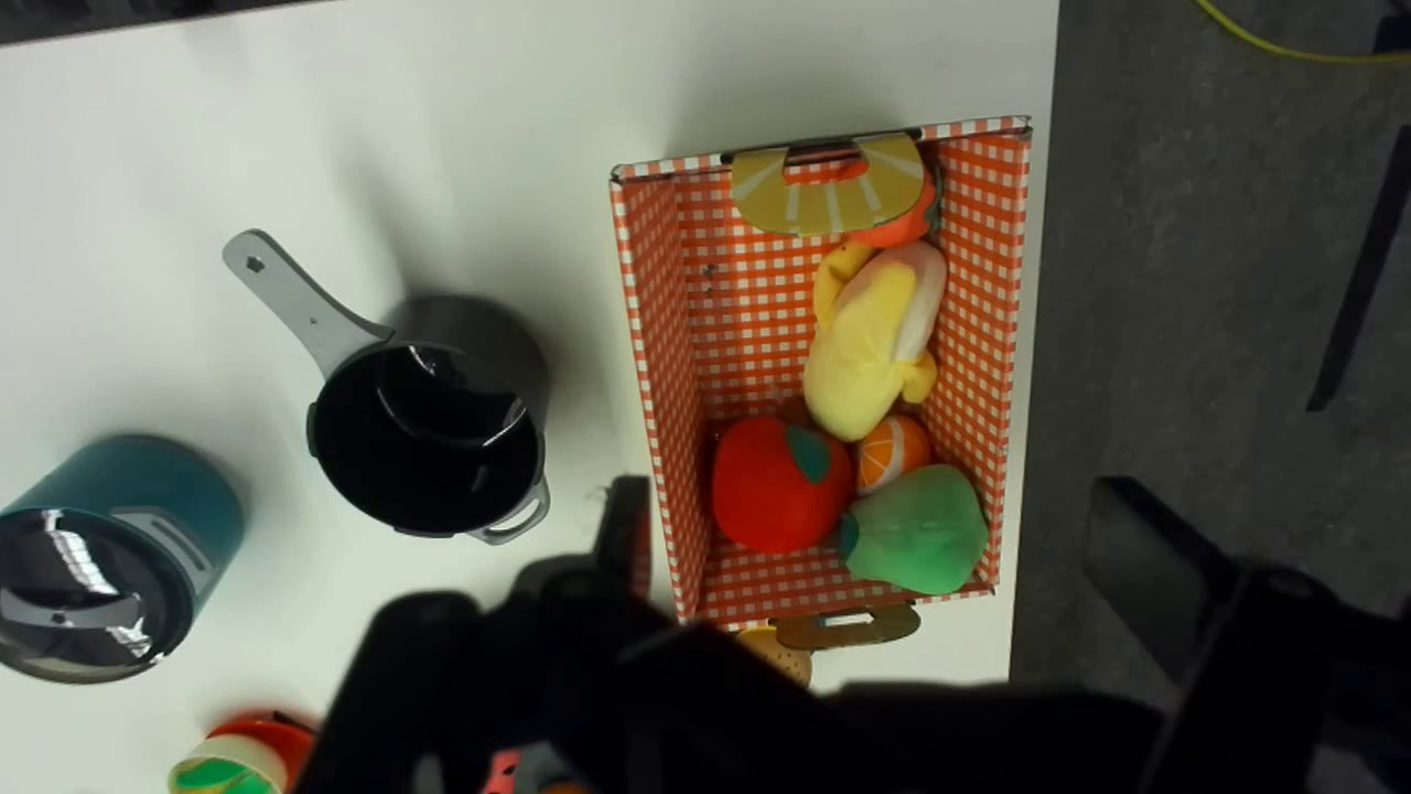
**In terms of width, is the red fruit at pixel (782, 486) smaller than 6 inches?**
Yep

**which way does the banana at pixel (865, 347) move in the image to get to the green fruit at pixel (921, 529), up or down?**
down

**For reaching the banana at pixel (865, 347), does the red fruit at pixel (782, 486) go up or down in the picture?**
up

